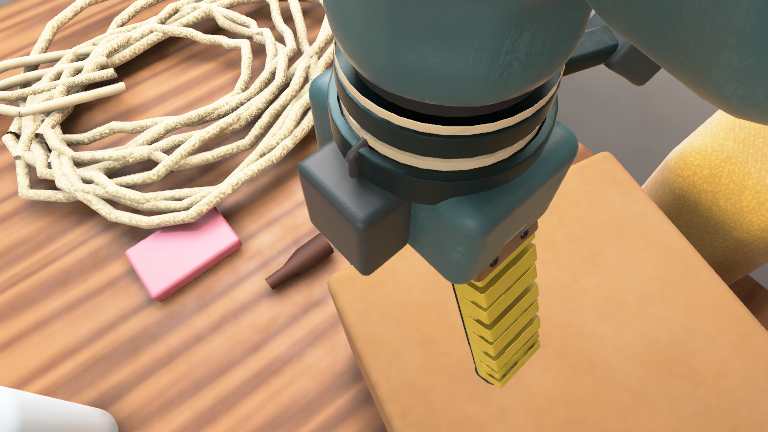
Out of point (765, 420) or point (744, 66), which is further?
point (765, 420)

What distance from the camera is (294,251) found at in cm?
60.9

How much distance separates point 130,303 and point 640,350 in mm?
541

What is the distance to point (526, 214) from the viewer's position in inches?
6.12

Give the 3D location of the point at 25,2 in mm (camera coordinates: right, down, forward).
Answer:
(-629, -374, 850)

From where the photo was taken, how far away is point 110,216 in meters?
0.60

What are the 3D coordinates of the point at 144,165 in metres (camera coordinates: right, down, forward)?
(-0.335, -0.071, 0.677)

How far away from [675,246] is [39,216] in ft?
2.40

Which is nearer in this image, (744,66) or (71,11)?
(744,66)

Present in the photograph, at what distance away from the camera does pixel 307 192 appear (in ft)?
0.50

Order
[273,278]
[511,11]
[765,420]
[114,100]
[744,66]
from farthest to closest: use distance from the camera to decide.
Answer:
[114,100] → [273,278] → [765,420] → [511,11] → [744,66]

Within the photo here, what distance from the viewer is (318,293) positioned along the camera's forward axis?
581 mm

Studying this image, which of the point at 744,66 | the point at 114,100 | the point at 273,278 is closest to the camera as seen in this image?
the point at 744,66

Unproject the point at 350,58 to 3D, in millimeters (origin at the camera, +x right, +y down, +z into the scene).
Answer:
(-8, -37, 115)

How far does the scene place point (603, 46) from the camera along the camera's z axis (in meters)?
0.16

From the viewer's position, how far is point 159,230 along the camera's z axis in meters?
0.61

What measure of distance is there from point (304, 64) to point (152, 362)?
43.9 centimetres

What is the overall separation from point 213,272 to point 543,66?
1.835 ft

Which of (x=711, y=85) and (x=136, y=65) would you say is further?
(x=136, y=65)

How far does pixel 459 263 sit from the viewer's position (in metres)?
0.15

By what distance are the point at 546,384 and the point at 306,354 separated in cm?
30.5

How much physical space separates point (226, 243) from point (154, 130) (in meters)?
0.19

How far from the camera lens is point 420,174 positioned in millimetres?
130
